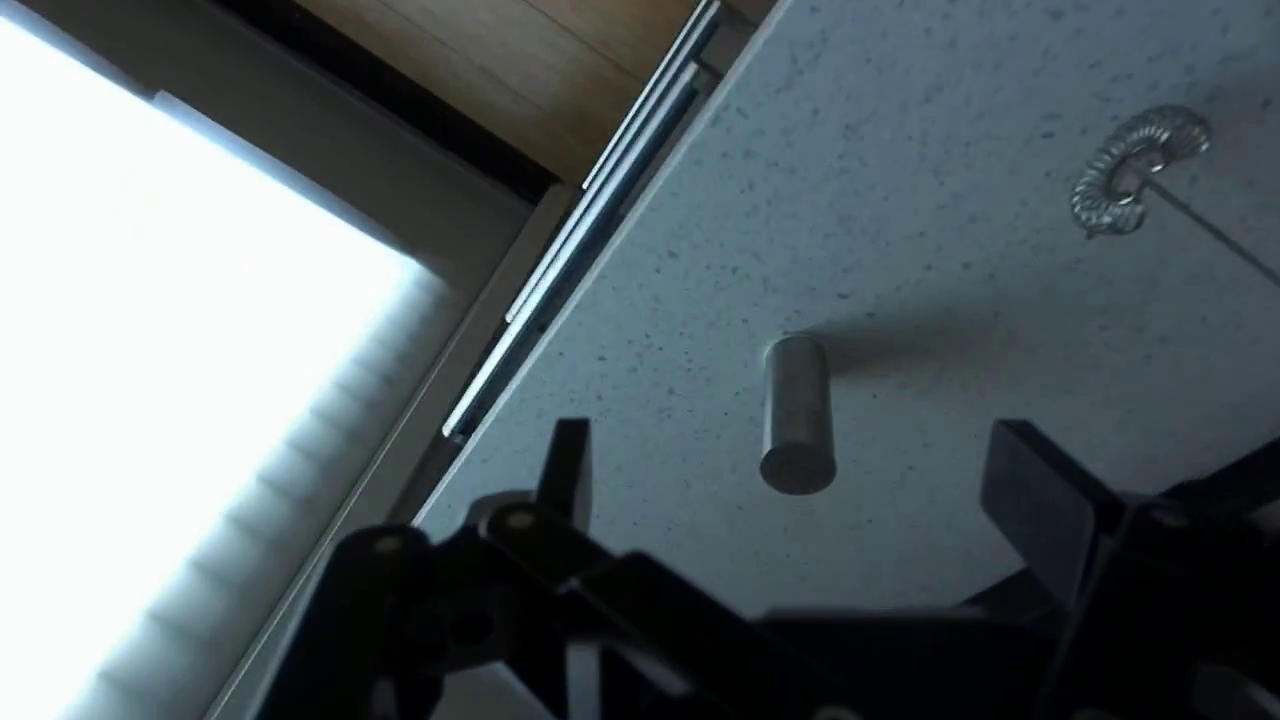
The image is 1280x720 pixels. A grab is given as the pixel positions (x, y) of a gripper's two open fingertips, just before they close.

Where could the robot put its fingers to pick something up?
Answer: [[1032, 242], [1233, 58]]

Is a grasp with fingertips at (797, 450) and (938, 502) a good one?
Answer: No

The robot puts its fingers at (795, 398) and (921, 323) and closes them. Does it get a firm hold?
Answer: No

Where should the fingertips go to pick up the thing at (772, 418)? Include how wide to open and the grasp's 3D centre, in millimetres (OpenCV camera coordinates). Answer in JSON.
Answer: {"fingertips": [[738, 423], [856, 423]], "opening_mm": 52, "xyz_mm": [69, 28, 334]}

